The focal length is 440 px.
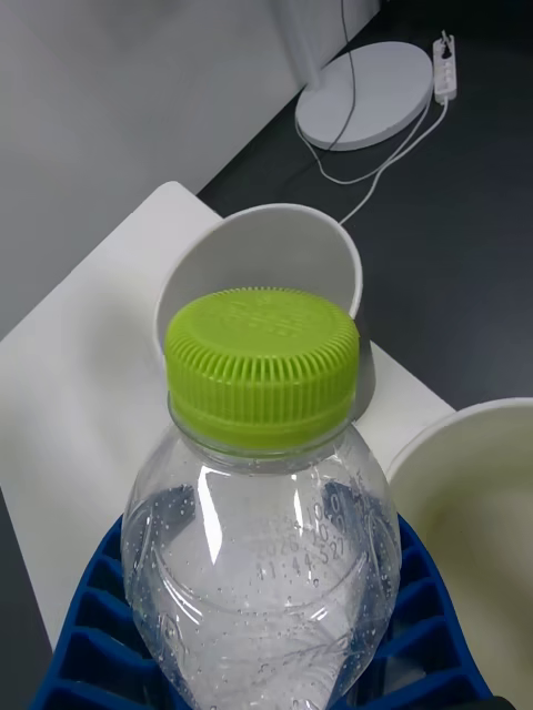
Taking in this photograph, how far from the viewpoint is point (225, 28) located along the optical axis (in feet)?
5.19

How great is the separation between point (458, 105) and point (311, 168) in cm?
58.5

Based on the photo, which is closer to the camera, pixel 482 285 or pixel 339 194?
pixel 482 285

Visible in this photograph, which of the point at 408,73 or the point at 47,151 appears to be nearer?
the point at 47,151

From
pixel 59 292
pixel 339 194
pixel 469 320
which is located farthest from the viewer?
pixel 339 194

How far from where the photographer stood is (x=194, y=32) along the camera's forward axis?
1524 millimetres

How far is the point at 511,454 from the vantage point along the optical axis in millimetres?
319

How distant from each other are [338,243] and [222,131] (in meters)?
1.70

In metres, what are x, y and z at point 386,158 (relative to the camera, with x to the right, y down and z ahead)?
(0.479, -0.767, 1.657)

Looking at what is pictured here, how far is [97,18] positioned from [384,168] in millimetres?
1070

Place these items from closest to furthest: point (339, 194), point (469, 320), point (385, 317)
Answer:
1. point (469, 320)
2. point (385, 317)
3. point (339, 194)

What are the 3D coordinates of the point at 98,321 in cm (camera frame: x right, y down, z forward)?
(-30.7, -7.0, 81.8)

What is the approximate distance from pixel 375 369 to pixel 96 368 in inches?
19.08

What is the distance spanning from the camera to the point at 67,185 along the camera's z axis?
157.4cm

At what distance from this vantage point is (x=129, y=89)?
4.929 ft

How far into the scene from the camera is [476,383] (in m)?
1.21

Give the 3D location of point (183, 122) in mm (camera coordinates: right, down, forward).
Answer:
(-307, -932, 1710)

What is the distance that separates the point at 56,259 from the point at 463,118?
1644 millimetres

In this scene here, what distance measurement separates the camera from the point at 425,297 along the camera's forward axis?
1.37m

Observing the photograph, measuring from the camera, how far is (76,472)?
0.69 metres

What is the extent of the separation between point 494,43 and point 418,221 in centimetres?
86.2

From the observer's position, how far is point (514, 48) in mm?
1634

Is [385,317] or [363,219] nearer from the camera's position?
[385,317]
